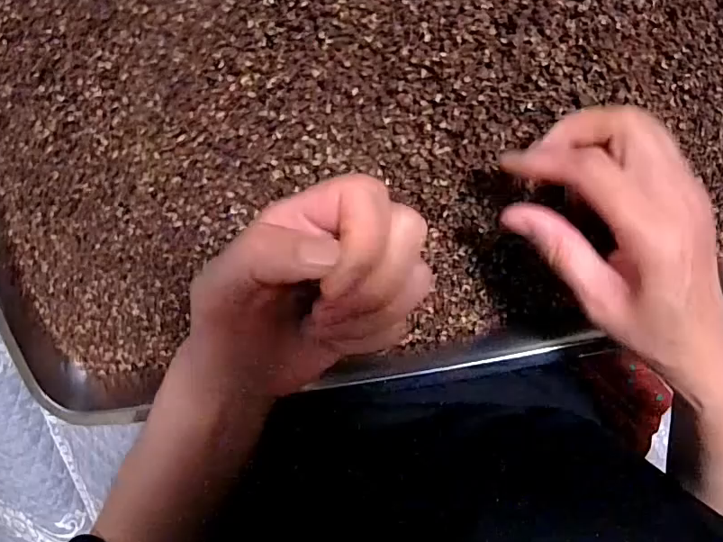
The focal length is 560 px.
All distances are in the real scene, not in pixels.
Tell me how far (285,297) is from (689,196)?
0.190 m

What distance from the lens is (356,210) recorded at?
211 mm

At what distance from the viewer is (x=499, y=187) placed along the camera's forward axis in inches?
12.61

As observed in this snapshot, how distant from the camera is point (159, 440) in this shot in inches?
11.24

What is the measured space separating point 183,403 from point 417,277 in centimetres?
14.3

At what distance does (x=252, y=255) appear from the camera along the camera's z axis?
0.199 meters

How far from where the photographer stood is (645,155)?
0.226m

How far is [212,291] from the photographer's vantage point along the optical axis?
8.38 inches

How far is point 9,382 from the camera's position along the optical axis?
50.6cm

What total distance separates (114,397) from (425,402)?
9.72 inches

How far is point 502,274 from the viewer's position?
1.182 feet

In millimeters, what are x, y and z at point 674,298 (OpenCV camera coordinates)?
(140, 13, 222)

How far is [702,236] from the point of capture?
227 millimetres

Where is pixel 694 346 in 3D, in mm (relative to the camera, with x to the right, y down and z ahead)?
(159, 37, 230)

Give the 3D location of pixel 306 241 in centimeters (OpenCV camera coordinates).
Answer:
(-2.1, -1.1, 21.0)
